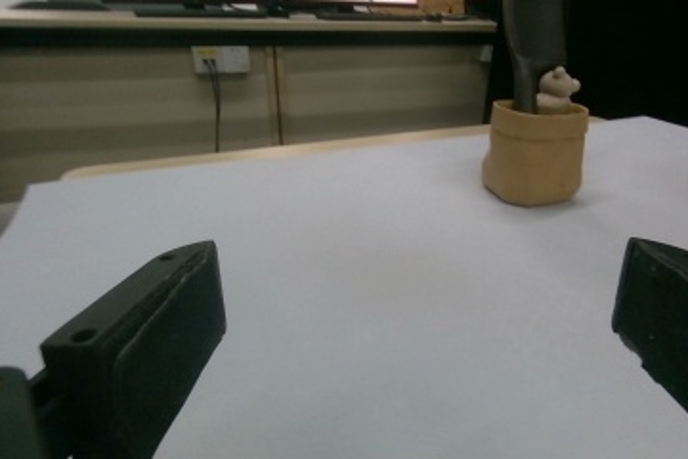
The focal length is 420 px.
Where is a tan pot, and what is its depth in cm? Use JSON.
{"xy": [532, 161], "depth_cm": 33.2}
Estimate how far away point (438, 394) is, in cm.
18.8
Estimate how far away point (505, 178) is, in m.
0.35
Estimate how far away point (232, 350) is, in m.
0.21
